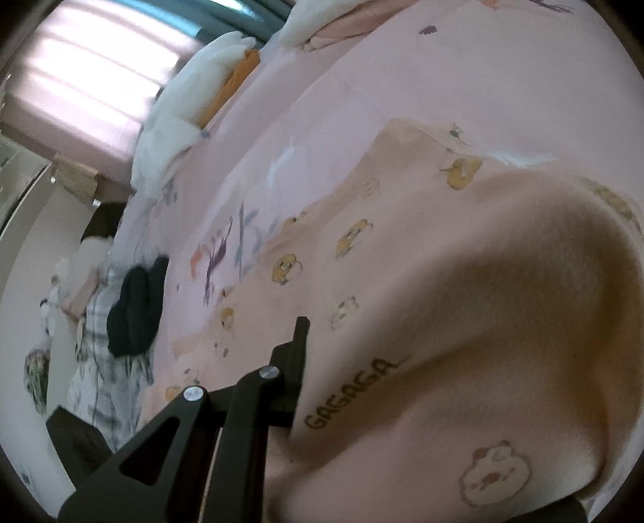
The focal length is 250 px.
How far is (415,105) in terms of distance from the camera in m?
0.149

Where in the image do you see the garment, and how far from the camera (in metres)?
(462, 322), 0.071 metres

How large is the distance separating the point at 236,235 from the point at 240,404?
25.9cm

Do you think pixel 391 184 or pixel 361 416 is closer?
pixel 361 416

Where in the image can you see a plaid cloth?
(100,342)

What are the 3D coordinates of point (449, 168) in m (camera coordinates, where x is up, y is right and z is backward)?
(0.047, 0.064, -0.106)

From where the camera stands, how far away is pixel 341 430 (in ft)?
0.252

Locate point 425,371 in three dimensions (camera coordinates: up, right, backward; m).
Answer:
(-0.038, 0.036, -0.075)

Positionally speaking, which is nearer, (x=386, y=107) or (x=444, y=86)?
(x=444, y=86)

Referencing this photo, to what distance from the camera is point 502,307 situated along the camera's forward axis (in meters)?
0.065

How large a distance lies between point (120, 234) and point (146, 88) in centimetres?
79.6

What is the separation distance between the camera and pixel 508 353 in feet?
0.207

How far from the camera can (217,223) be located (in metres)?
0.358

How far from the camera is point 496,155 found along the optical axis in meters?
0.097

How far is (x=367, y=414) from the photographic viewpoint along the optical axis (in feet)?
0.258

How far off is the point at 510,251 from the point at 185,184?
653 millimetres

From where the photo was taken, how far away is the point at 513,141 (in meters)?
0.091

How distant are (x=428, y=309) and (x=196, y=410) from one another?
0.081 meters

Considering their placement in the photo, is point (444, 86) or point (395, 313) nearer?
point (395, 313)
